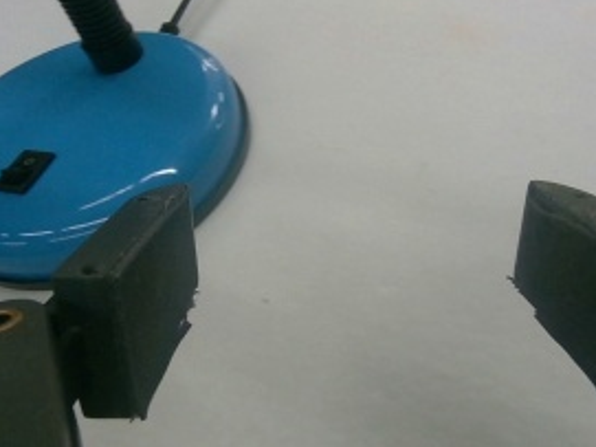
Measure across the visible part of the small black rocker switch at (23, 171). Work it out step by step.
True size ≈ 2.1 cm
Opposite edges: (4, 191), (43, 152)
Size in pixels = √((43 − 4)² + (191 − 152)²) = 55 px
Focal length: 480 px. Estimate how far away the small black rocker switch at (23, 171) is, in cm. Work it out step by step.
Distance = focal length × true size ÷ size in pixels = 480 × 2.1 ÷ 55 = 18.3 cm
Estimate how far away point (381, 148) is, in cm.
20.4
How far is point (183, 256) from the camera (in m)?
0.091
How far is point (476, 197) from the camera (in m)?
0.183
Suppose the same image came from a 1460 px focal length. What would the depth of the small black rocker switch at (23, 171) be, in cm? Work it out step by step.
Distance = focal length × true size ÷ size in pixels = 1460 × 2.1 ÷ 55 = 55.7 cm
